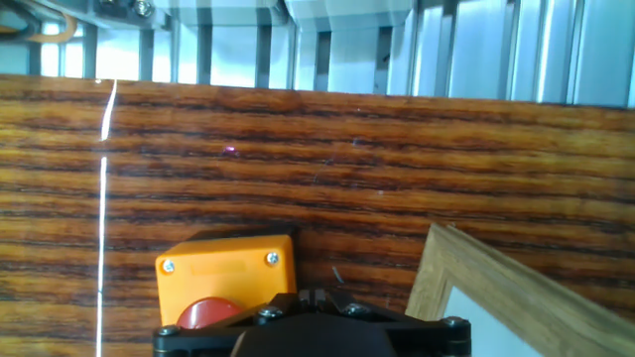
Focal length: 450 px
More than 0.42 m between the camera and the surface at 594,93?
no

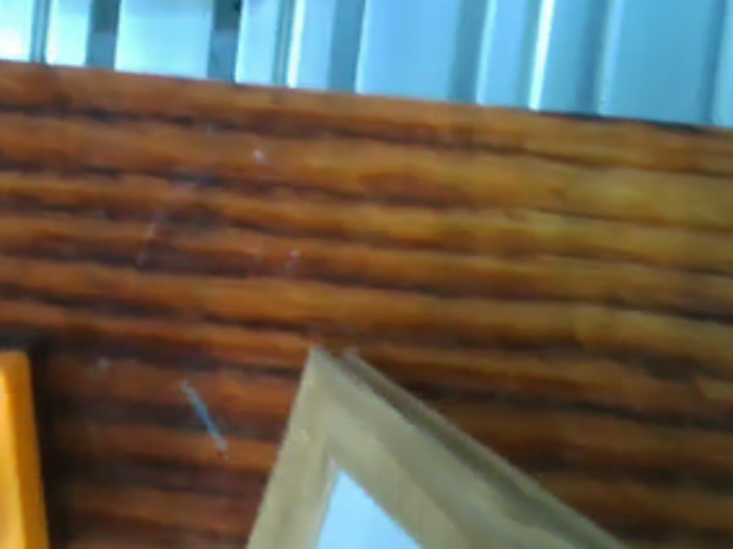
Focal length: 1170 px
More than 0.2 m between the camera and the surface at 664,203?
yes

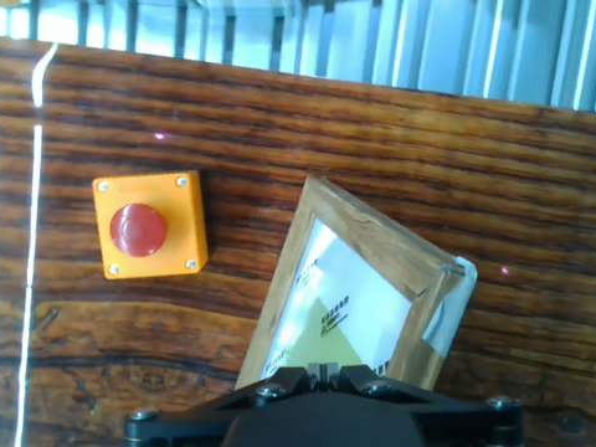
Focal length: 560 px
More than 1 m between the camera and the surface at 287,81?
no

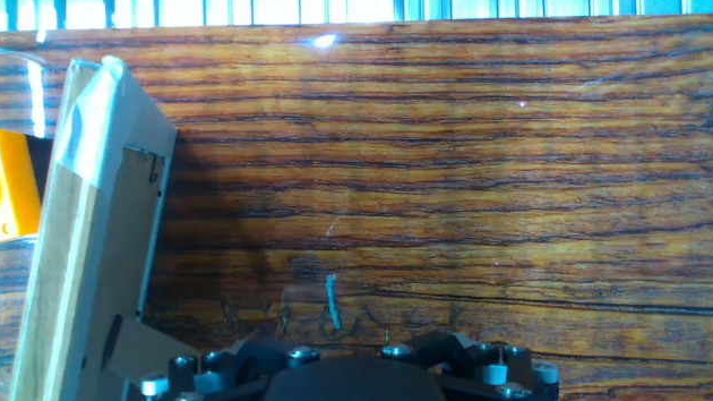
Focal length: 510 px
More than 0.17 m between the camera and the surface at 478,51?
yes

